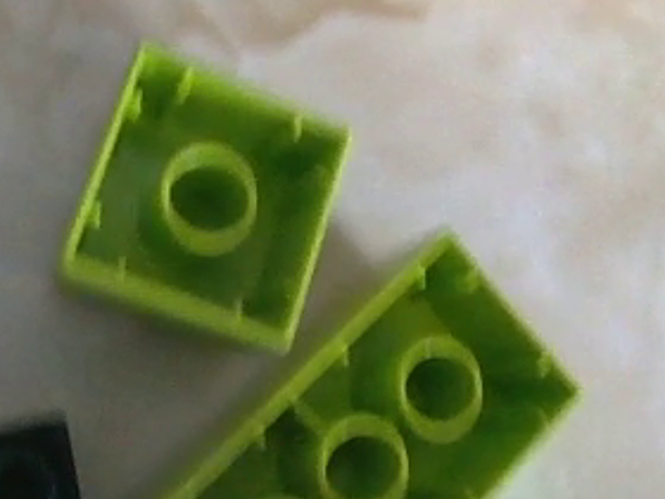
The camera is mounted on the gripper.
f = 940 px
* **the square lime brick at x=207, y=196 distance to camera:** 12.7 centimetres.
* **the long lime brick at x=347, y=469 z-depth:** 12.9 centimetres.
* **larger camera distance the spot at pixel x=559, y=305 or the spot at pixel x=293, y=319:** The spot at pixel x=559, y=305.
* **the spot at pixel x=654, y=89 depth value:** 18.3 centimetres.
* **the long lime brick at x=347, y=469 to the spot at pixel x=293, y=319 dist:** 2.4 centimetres.
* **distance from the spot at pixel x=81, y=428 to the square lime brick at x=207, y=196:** 3.9 centimetres.
